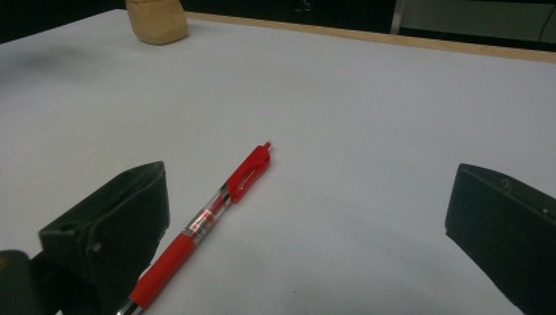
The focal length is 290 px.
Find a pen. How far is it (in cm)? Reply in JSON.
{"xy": [253, 167], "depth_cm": 20.1}
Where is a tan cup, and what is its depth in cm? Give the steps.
Location: (156, 16)
Opposite edges: (130, 22), (185, 22)
Span in pixels = 185 − 130 = 55 px
True span ≈ 7.7 cm
Distance = focal length × true span / span in pixels = 290 × 7.7 / 55 = 40.6 cm
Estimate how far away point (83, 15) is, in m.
0.650
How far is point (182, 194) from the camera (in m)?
0.195
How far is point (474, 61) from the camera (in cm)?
32.5
